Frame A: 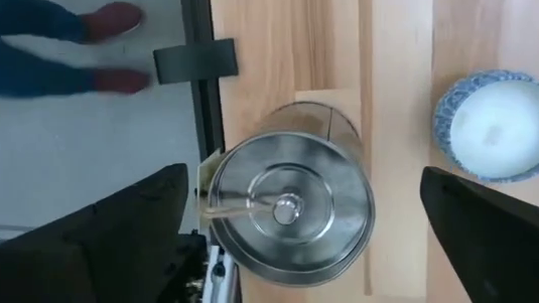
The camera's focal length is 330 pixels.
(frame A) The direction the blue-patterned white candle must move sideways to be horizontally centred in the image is left.
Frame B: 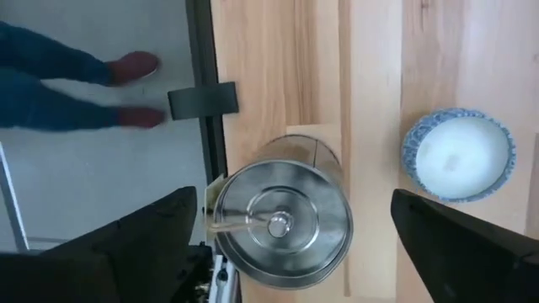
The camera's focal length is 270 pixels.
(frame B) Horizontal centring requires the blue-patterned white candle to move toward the left.
